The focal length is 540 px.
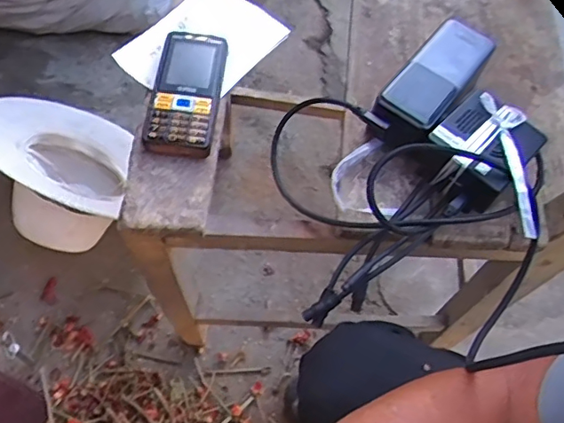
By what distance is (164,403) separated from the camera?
74.4cm

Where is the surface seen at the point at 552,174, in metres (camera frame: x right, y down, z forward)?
(0.236, -0.033, 0.476)

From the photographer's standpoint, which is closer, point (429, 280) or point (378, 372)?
point (378, 372)

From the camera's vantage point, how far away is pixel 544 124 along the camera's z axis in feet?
1.61

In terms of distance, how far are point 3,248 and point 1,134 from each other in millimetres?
191

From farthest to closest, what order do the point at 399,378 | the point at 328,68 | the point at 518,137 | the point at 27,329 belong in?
the point at 328,68 → the point at 27,329 → the point at 518,137 → the point at 399,378

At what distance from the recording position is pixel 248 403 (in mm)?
778

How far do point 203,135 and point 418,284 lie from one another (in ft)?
1.79

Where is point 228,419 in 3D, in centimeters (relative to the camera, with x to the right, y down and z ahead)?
(-7.4, 28.9, 75.8)

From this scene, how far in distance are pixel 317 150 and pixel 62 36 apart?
0.54 meters

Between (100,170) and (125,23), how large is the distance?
0.996 feet

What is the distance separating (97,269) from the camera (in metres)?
0.85

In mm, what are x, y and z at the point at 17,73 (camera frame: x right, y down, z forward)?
(-523, -274, 1070)

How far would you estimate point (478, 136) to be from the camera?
1.420 ft

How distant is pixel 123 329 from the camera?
32.01 inches

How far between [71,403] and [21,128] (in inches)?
16.13

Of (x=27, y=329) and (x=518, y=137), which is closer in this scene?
(x=518, y=137)

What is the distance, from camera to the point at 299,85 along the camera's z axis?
103.4 cm

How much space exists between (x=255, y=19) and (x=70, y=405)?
1.883 ft

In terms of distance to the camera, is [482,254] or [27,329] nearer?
[482,254]

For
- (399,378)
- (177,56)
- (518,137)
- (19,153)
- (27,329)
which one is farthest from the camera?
(27,329)

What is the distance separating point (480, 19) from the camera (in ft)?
1.72

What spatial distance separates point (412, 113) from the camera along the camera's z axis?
0.43 meters
